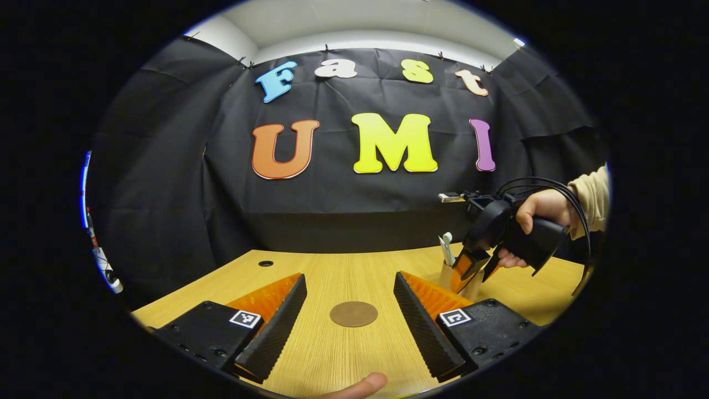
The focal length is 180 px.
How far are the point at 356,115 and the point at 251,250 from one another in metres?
0.765

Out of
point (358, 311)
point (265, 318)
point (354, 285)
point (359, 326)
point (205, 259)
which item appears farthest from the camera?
point (205, 259)

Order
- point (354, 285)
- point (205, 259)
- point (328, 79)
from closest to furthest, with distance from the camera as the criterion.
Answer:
point (354, 285) → point (205, 259) → point (328, 79)

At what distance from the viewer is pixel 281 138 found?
0.641 m

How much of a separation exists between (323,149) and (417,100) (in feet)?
1.815

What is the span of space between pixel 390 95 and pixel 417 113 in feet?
0.538

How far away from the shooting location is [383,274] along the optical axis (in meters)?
0.444

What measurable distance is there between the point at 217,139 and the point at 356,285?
2.665 ft

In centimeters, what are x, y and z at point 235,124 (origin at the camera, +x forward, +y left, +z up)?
(58.3, 51.6, 40.0)

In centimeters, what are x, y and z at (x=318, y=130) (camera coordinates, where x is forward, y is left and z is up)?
(66.1, 13.8, 34.2)

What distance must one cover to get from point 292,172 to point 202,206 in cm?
41.9

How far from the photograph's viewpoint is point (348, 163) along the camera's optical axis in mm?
663

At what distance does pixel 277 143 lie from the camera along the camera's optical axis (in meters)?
0.638

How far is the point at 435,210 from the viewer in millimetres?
666

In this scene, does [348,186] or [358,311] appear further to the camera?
[348,186]

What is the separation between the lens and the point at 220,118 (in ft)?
1.798

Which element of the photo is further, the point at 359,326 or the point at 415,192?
the point at 415,192

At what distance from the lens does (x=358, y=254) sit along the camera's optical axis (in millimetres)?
622

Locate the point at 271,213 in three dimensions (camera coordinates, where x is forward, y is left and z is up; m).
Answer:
(0.622, 0.306, -0.042)

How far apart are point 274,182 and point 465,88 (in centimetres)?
116.6

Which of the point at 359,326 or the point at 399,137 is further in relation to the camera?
the point at 399,137

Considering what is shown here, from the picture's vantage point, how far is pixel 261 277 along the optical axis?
1.286 ft

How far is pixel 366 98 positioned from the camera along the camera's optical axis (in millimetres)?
668
